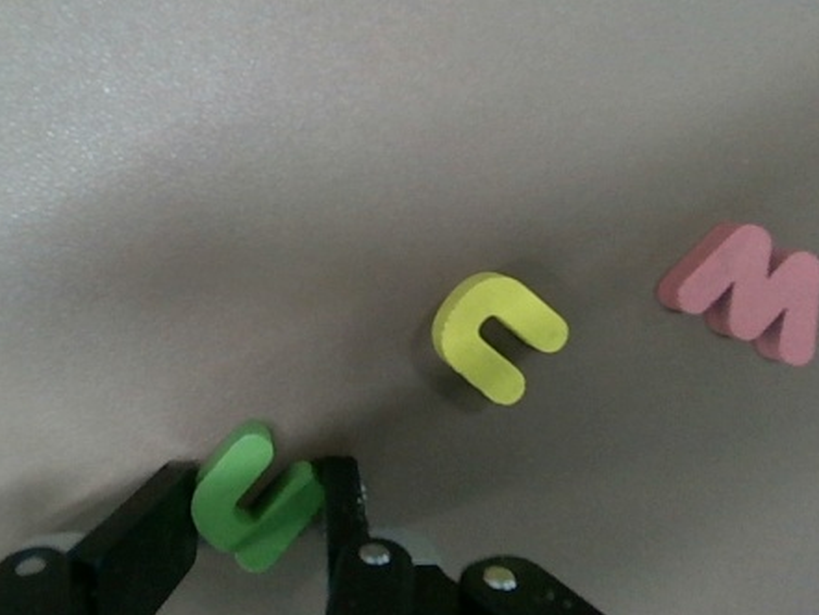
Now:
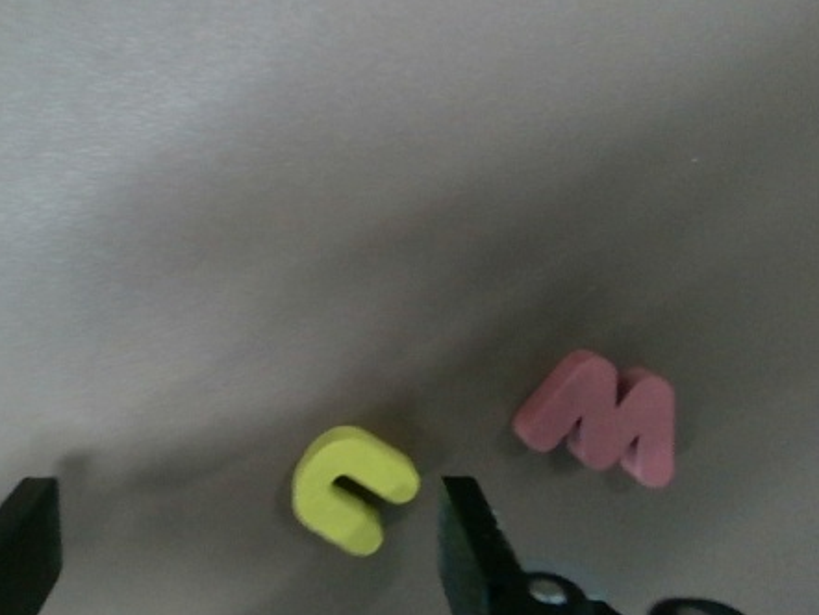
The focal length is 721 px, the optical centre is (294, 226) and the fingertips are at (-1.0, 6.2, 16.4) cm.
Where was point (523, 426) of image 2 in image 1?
[675, 287]
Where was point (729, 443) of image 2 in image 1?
out of view
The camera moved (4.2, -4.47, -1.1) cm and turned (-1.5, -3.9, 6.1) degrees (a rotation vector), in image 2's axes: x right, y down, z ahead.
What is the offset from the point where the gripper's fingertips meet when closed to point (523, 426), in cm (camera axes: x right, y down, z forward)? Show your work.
Same point in image 1: (675, 287)
Lens distortion: small
With the camera's turn undone = (675, 287) rotated by (1.5, 3.9, -6.1) degrees = (743, 225)
Shift in x = 743 − 523 = 220 px
Pixels from centre = 743 − 294 = 449 px
Depth = (focal length × move right − pixels from centre × move ahead) ÷ shift = (721 × 4.2 − 449 × (-1.1)) ÷ 220 = (3028.2 − (-493.9)) ÷ 220 = 3522.1 ÷ 220 = 16.0 cm
Right of the camera = (x − centre x) × depth ÷ focal length = (523 − 294) × 16.0 ÷ 721 = 5.1 cm
Down from the camera = (y − centre y) × depth ÷ focal length = (426 − 226) × 16.0 ÷ 721 = 4.4 cm
Offset = (right, down, depth) − fingertips = (5.1, 4.4, 16.0) − (-1.0, 6.2, 16.4) = (6.1, -1.8, -0.4) cm
Is that point where the fingertips would close? no
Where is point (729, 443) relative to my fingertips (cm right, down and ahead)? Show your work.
Same point in image 1: out of view, so can't triangulate
Depth by eye ≈ 16.6 cm
Right of the camera = (x − centre x) × depth ÷ focal length = (729 − 294) × 16.6 ÷ 721 = 10.0 cm
Down from the camera = (y − centre y) × depth ÷ focal length = (443 − 226) × 16.6 ÷ 721 = 5.0 cm
Offset = (right, down, depth) − fingertips = (10.0, 5.0, 16.6) − (-1.0, 6.2, 16.4) = (11.0, -1.2, 0.2) cm
Is that point where the fingertips would close? no
